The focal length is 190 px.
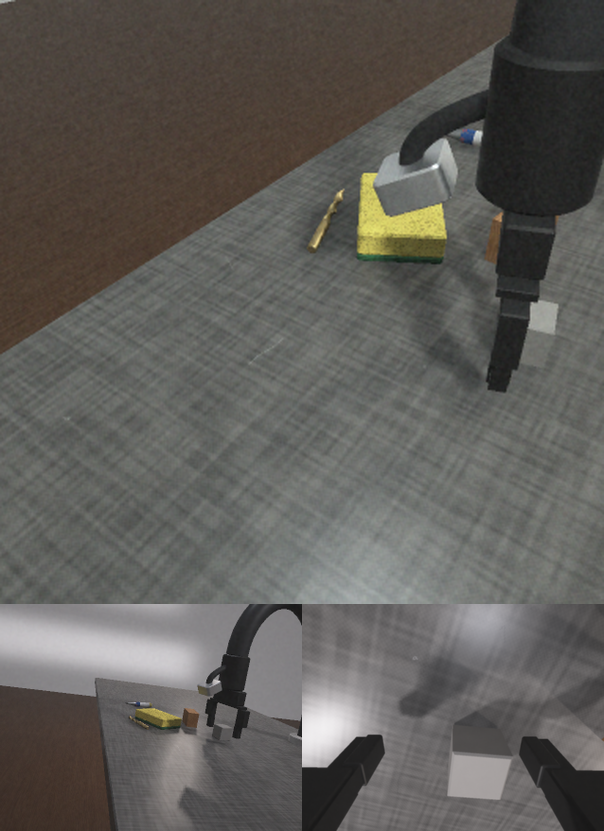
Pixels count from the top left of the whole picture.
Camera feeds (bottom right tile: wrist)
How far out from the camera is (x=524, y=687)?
0.120 metres

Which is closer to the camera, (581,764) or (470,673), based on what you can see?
(470,673)

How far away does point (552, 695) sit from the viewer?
4.80 inches

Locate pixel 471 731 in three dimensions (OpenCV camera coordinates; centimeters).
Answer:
(1.3, 0.9, 12.3)

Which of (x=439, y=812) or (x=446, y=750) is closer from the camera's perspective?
(x=446, y=750)

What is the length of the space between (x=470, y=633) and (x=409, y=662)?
0.132 feet

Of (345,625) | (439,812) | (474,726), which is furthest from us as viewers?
(439,812)

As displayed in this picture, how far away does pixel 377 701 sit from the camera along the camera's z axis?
0.124 m

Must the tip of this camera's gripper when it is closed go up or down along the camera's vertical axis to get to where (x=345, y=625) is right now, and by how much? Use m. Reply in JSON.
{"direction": "up", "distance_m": 0.068}

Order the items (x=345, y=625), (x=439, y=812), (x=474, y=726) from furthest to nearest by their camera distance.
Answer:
(x=439, y=812), (x=474, y=726), (x=345, y=625)

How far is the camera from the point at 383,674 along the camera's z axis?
116mm

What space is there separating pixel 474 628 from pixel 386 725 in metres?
0.085

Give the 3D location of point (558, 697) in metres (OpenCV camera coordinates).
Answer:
(0.069, -0.013, 0.122)

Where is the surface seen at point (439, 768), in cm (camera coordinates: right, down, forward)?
(-1.0, 4.0, 14.8)

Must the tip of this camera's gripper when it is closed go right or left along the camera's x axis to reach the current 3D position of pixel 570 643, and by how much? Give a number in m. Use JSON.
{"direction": "right", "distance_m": 0.068}

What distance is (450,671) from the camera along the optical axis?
116 millimetres

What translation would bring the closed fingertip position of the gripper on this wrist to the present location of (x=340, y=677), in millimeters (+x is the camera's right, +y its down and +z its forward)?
(-69, -41, 6)

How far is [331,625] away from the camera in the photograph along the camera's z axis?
0.105 m

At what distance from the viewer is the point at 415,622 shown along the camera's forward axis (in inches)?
4.09

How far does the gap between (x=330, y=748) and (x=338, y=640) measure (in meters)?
0.079

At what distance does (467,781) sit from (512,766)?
54mm

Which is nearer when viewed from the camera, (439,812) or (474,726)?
(474,726)

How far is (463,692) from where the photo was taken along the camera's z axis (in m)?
0.121

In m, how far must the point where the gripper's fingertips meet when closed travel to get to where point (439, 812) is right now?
0.091

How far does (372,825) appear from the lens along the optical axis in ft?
0.582

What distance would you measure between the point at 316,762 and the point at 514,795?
0.162m

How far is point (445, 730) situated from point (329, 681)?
0.081 meters
